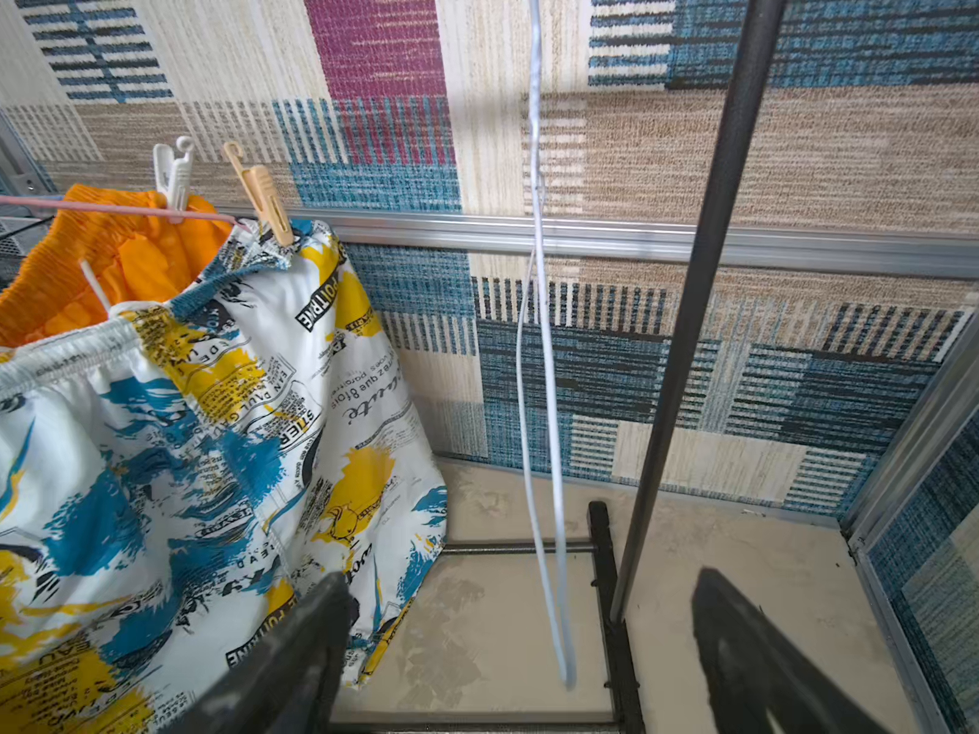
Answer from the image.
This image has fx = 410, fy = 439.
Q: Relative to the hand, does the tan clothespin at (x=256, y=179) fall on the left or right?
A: Left, that's it.
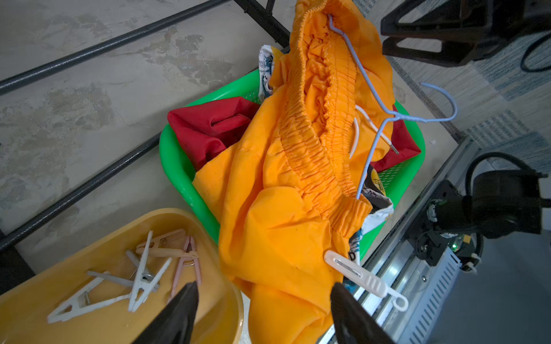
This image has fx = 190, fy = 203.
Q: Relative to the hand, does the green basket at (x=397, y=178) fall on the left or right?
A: Right, that's it.
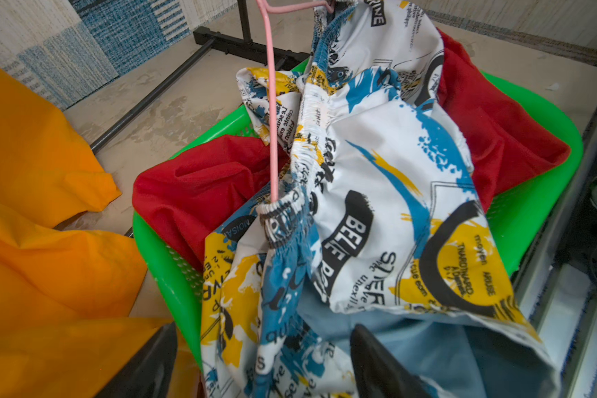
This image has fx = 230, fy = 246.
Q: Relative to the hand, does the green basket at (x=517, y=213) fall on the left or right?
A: Right, that's it.
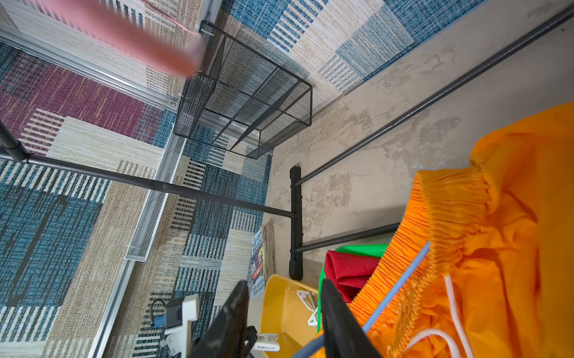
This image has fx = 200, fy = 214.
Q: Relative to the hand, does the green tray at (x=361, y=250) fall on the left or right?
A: Right, that's it.
